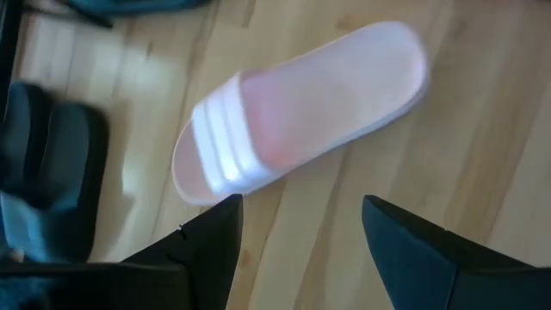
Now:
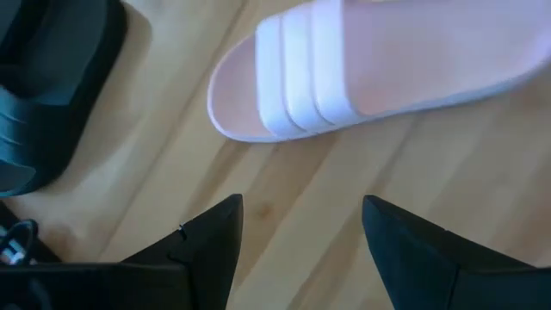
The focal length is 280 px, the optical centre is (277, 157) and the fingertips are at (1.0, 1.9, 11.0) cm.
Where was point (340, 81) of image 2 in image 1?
[252, 147]
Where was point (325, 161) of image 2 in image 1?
[281, 205]
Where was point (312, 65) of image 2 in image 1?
[232, 137]
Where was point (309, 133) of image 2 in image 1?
[253, 187]
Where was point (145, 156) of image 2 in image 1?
[145, 230]
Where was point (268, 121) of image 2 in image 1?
[217, 187]
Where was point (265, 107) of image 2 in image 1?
[210, 177]
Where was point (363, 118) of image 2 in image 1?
[288, 169]
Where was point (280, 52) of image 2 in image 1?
[209, 131]
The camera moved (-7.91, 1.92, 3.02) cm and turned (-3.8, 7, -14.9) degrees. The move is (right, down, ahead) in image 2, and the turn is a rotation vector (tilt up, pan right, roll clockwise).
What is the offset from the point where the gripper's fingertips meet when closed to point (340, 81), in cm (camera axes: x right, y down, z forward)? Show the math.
Same point in image 1: (252, 147)
Lens distortion: small
With the camera's turn undone = (252, 147) rotated by (3.8, -7, 14.9) degrees = (223, 117)
Disparity in x = 223 - 340 = -117 px
Pixels from centre = 223 - 277 = -54 px
Depth = (focal length * move right - pixels from centre * move ahead) / disparity = (280 * (-7.91) - (-54) * 3.02) / (-117) = (-2214.8 - (-163.08)) / (-117) = -2051.72 / (-117) = 17.5 cm
Right of the camera = (x - centre x) * depth / focal length = (340 - 277) * 17.5 / 280 = 3.9 cm
Down from the camera = (y - centre y) * depth / focal length = (81 - 157) * 17.5 / 280 = -4.8 cm
From the fingertips = (right, down, depth) - fingertips = (3.9, -4.8, 17.5) - (1.0, 1.9, 11.0) = (2.9, -6.7, 6.5) cm
Between the fingers? no
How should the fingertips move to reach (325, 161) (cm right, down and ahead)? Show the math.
Same point in image 1: (281, 205)
Lens distortion: small
With the camera's turn undone = (281, 205) rotated by (3.8, -7, 14.9) degrees = (237, 182)
Disparity in x = 237 - 325 = -88 px
Pixels from centre = 237 - 277 = -40 px
Depth = (focal length * move right - pixels from centre * move ahead) / disparity = (280 * (-7.91) - (-40) * 3.02) / (-88) = (-2214.8 - (-120.8)) / (-88) = -2094 / (-88) = 23.8 cm
Right of the camera = (x - centre x) * depth / focal length = (325 - 277) * 23.8 / 280 = 4.1 cm
Down from the camera = (y - centre y) * depth / focal length = (161 - 157) * 23.8 / 280 = 0.3 cm
From the fingertips = (right, down, depth) - fingertips = (4.1, 0.3, 23.8) - (1.0, 1.9, 11.0) = (3.1, -1.6, 12.8) cm
Between the fingers? no
